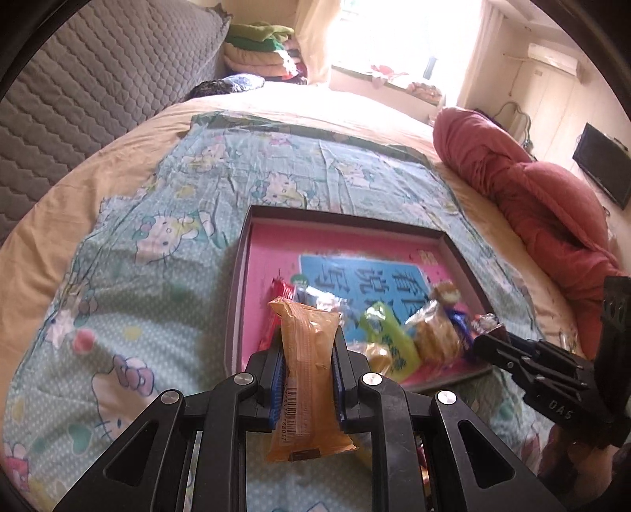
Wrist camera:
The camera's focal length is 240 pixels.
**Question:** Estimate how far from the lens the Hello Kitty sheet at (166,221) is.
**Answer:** roughly 268mm

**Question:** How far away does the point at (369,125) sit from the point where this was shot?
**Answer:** roughly 805mm

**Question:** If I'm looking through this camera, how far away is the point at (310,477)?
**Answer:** roughly 130mm

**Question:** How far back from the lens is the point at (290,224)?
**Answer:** roughly 308mm

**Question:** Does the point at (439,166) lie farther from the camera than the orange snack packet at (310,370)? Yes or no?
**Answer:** yes

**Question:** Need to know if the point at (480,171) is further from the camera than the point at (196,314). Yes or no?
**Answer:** yes

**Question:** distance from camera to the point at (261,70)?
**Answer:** roughly 1232mm

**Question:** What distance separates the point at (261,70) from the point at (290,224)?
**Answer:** roughly 1636mm

